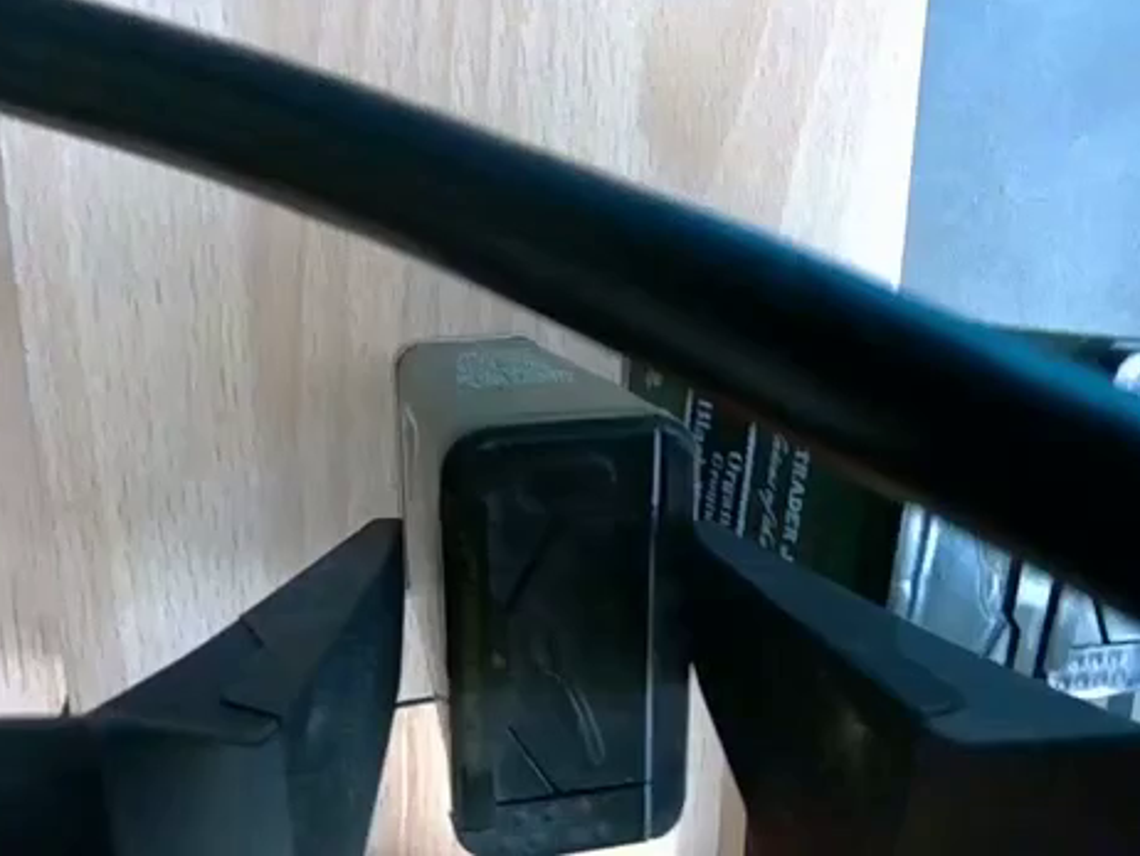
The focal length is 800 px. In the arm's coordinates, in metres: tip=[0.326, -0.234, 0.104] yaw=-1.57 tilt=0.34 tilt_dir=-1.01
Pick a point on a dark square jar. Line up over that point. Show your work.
Dark square jar: pixel (553, 595)
Going straight down, the gripper lands at: (550, 551)
Gap right in the picture ≈ -0.005 m
Gap up in the picture ≈ -0.001 m
Picture right, in the arm's axes = (cos(yaw), sin(yaw)) = (cos(-1.57), sin(-1.57)) = (0.001, -1.000)
Picture up, in the arm's axes = (-sin(yaw), cos(yaw)) = (1.000, 0.001)
Move = gap right × picture right + gap up × picture up = -0.005 × (0.001, -1.000) + (-0.001) × (1.000, 0.001) = (-0.001, 0.005) m
Target = tip + move = (0.326, -0.234) + (-0.001, 0.005) = (0.325, -0.229) m
Distance to move = √((-0.001)² + 0.005²) = 0.005 m
Lined up before moving (within 0.02 m)? 0.005 < 0.02, so yes
